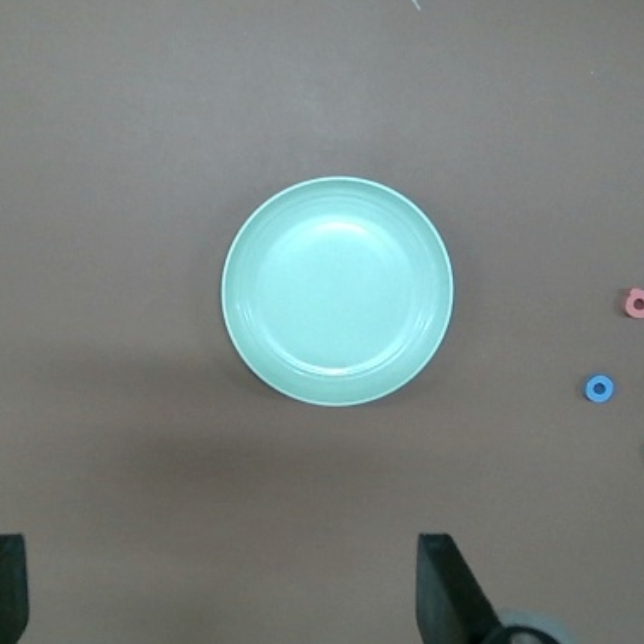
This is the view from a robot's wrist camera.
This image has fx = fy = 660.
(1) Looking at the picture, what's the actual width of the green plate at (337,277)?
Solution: Roughly 19.6 centimeters.
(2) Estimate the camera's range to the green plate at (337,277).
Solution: Roughly 58.3 centimeters.
